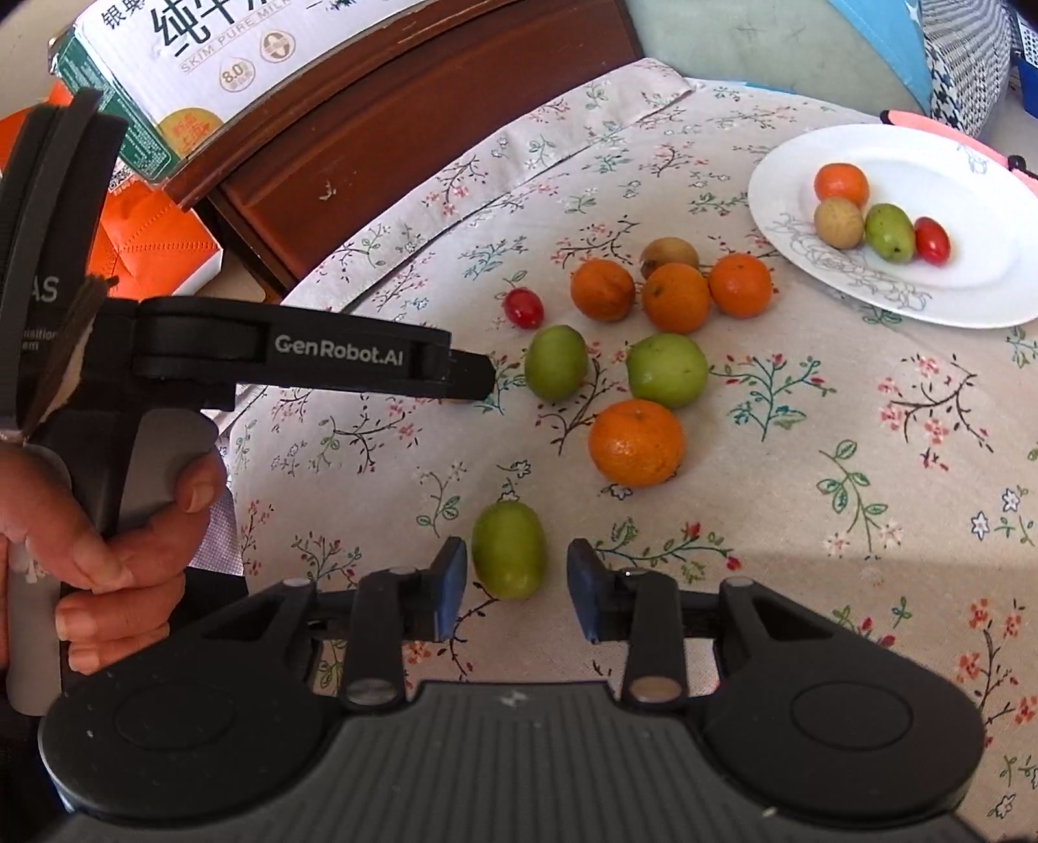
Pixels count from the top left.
Is the orange at <636, 443> more than 5 cm wide? (yes/no)
no
Thinking about the green fruit at <510, 545>, would the red tomato at <524, 308> need to go farther away from the camera or closer to the camera to end up in the same spot?
closer
If a person carried the red tomato at <524, 308> to the orange at <636, 443>, would they be moving it farther from the camera or closer to the camera?
closer
